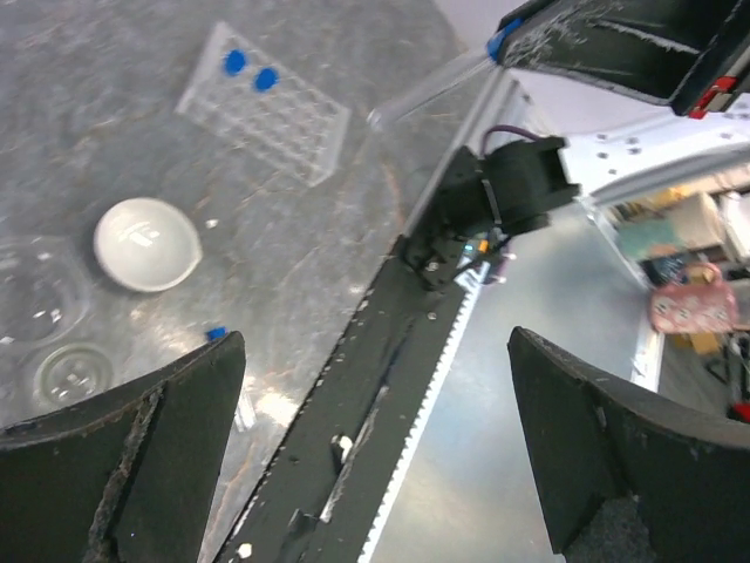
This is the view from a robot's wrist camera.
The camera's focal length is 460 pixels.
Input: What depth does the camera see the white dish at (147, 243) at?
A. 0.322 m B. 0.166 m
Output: A.
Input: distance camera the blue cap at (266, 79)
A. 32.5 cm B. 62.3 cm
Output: A.
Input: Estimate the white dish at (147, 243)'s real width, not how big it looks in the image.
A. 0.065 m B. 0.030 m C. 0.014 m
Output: A.
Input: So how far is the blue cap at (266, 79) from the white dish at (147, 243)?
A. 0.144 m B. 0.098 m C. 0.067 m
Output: A.
